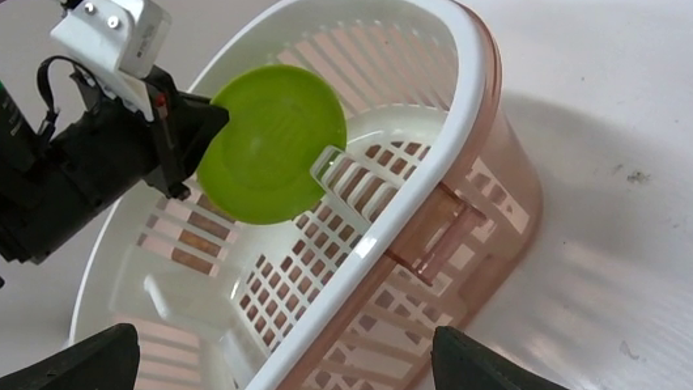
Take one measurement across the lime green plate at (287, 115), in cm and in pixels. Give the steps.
Actual size ~ 14.6 cm
Opposite edges: (256, 223), (292, 66)
Size in the image = sqrt((292 - 256)**2 + (223 - 66)**2) = 161 px
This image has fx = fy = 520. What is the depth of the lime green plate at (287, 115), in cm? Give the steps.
Distance from the camera = focal length * actual size / size in the image = 520 * 14.6 / 161 = 47.2 cm
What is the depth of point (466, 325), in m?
0.385
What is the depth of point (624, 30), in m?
0.386
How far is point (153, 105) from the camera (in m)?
0.319
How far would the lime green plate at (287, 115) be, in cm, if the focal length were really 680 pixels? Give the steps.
Distance from the camera = focal length * actual size / size in the image = 680 * 14.6 / 161 = 61.7 cm
